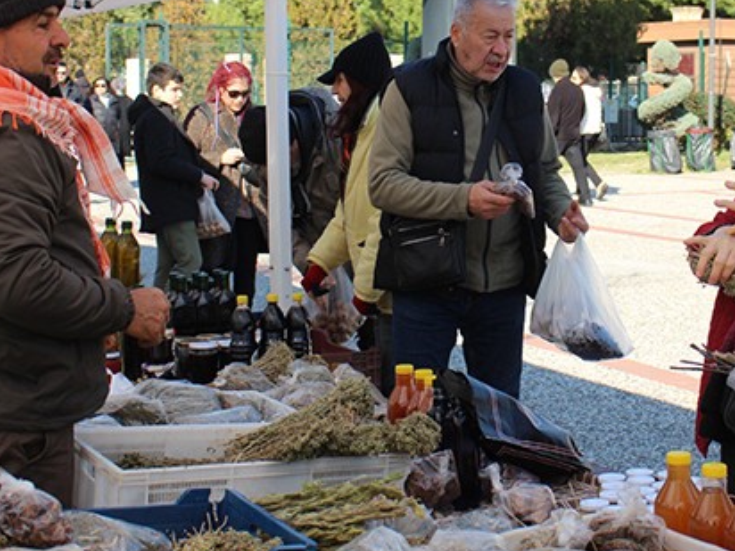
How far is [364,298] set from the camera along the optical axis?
17.8ft

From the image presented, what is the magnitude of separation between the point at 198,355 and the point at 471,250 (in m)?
1.15

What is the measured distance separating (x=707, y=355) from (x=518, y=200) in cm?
125

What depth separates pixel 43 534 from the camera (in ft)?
9.01

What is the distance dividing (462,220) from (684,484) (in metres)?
1.84

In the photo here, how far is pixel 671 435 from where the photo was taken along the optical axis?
7.61m

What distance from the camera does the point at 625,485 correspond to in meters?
3.48

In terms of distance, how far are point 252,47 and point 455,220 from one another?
21030 mm

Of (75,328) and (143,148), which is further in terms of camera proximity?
(143,148)

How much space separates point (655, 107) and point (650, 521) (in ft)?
79.5

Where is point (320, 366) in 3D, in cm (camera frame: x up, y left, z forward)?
(-31, 16, 485)

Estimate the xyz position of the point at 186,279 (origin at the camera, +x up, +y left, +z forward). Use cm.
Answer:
(-1, 76, 603)

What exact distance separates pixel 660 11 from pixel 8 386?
51.9 metres

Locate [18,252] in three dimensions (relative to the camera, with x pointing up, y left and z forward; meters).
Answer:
(0.05, 0.77, 3.22)

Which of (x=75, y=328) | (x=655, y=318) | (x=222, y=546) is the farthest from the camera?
(x=655, y=318)

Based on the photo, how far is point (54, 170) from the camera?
338cm

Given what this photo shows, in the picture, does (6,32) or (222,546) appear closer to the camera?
(222,546)

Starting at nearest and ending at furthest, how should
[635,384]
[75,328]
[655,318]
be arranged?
1. [75,328]
2. [635,384]
3. [655,318]

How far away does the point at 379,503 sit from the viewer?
310cm

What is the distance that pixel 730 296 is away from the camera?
3581 mm

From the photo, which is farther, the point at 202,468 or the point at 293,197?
the point at 293,197

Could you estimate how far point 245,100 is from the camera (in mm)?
9724

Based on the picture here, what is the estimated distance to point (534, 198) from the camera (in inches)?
196
